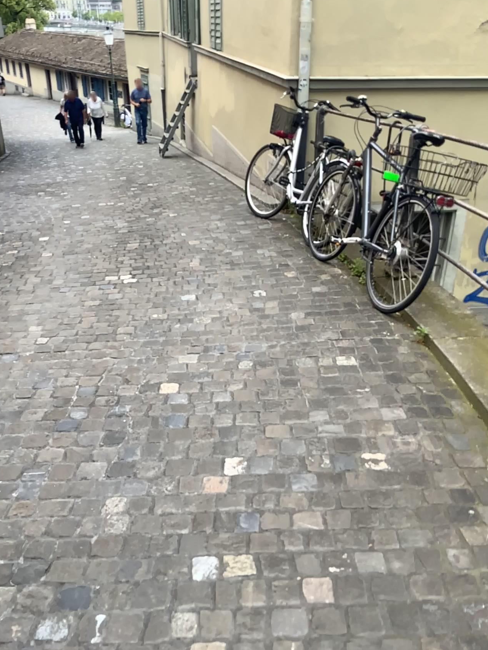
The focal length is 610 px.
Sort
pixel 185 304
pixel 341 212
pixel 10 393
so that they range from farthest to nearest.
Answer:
pixel 341 212, pixel 185 304, pixel 10 393

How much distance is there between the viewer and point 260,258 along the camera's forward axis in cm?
467

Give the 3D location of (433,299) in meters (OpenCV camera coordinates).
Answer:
(1.14, -0.16, 3.66)

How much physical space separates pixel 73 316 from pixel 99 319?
0.19 meters

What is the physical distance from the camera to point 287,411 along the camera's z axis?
2.64 metres

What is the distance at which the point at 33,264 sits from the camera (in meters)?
4.86

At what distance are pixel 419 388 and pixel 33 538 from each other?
1737mm

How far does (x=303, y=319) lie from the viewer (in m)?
3.57

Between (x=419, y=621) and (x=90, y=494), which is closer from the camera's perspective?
(x=419, y=621)

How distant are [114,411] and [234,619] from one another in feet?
4.07

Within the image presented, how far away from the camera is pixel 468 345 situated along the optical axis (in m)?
3.09

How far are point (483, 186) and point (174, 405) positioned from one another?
6.62ft

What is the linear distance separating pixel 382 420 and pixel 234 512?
0.82 metres

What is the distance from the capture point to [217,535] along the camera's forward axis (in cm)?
195

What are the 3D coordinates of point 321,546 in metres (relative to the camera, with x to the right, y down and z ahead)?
(0.24, 0.69, 1.89)

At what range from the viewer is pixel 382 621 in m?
1.62

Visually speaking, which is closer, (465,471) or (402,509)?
(402,509)

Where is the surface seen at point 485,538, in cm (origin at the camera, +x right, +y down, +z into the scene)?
(76, 67, 190)

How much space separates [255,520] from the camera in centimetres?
201

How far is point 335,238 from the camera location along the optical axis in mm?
4412

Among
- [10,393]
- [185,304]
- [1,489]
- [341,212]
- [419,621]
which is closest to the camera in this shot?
[419,621]

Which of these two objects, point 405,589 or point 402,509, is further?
point 402,509

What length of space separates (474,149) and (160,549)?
2.70 metres
